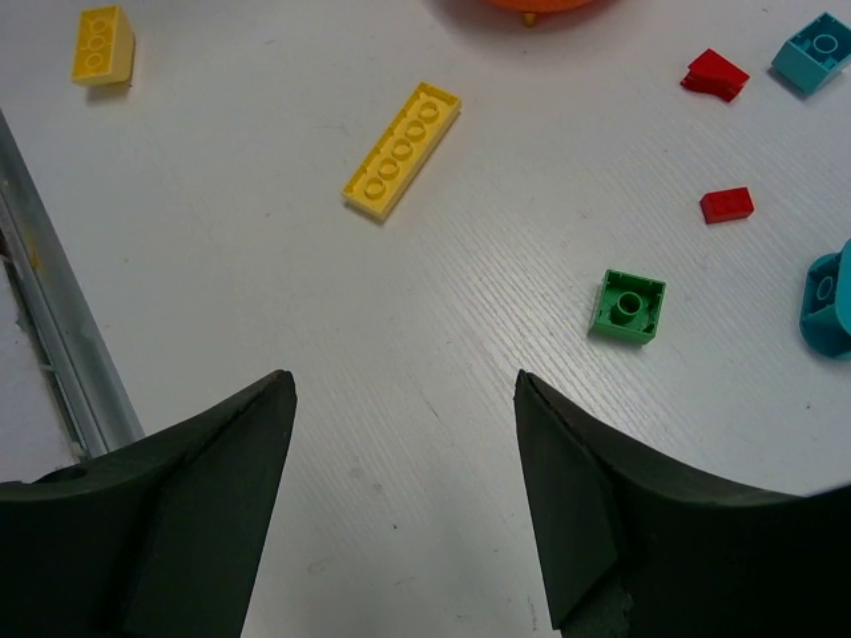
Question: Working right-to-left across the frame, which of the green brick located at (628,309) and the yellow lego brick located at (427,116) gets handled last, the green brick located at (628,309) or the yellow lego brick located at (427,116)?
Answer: the yellow lego brick

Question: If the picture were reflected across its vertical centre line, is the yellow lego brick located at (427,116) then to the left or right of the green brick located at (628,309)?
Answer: right

